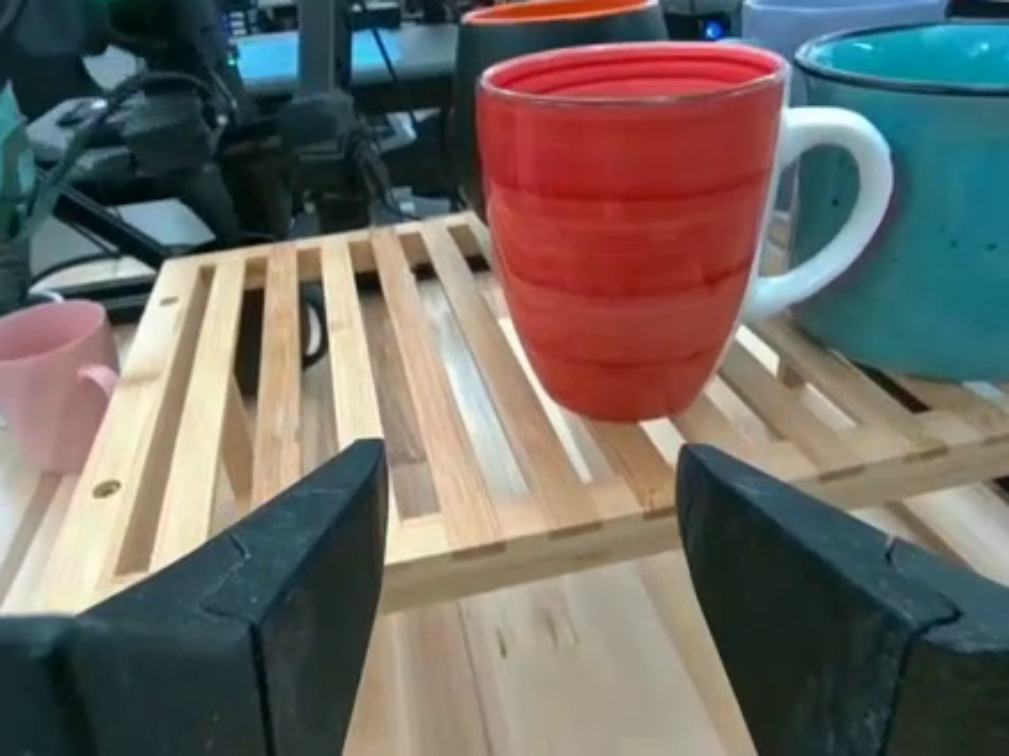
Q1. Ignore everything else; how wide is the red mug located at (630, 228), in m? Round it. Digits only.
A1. 0.12

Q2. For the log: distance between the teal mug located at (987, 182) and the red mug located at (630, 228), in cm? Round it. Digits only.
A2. 11

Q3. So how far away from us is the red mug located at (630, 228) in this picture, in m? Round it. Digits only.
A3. 0.20

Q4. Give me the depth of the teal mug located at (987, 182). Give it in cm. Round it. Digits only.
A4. 21

